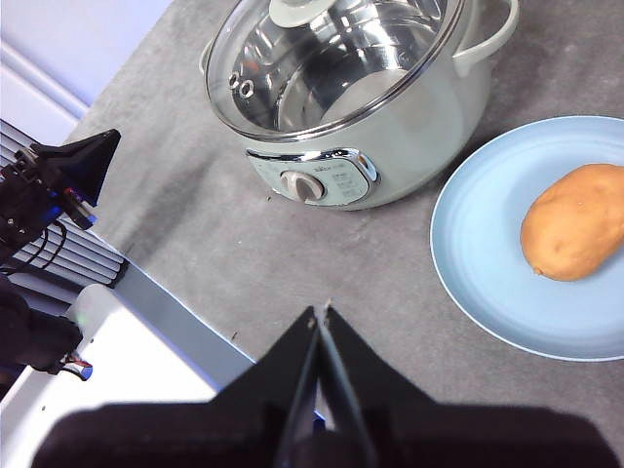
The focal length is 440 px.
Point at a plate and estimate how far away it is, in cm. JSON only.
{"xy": [487, 262], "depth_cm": 36.5}
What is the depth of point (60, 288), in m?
1.496
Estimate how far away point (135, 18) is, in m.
1.327
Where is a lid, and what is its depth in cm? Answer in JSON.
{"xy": [332, 58], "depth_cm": 47.3}
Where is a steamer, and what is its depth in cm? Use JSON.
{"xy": [390, 127], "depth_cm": 33.2}
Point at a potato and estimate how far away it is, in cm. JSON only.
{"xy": [577, 223], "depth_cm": 29.8}
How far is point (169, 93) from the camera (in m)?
0.694
